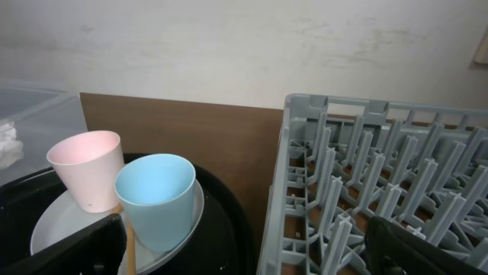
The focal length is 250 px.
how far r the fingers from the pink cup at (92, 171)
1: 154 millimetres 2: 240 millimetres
2
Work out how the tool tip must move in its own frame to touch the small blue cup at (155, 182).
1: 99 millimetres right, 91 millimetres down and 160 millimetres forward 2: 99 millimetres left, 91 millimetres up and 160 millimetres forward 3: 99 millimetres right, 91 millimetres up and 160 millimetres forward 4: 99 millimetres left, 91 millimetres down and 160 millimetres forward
4
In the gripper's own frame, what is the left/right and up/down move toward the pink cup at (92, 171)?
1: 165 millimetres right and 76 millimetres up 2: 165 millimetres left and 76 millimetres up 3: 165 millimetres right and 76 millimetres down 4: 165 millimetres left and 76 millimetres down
4
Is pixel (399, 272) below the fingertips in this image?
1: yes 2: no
1
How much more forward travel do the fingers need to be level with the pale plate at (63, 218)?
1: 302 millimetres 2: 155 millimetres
2
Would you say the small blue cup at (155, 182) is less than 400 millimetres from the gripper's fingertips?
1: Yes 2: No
1
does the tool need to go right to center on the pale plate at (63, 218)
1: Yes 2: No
2
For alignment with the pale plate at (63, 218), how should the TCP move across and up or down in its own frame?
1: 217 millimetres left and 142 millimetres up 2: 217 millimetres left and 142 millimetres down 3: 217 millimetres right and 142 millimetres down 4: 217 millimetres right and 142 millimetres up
2
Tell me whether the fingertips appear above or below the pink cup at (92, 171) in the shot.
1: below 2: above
1
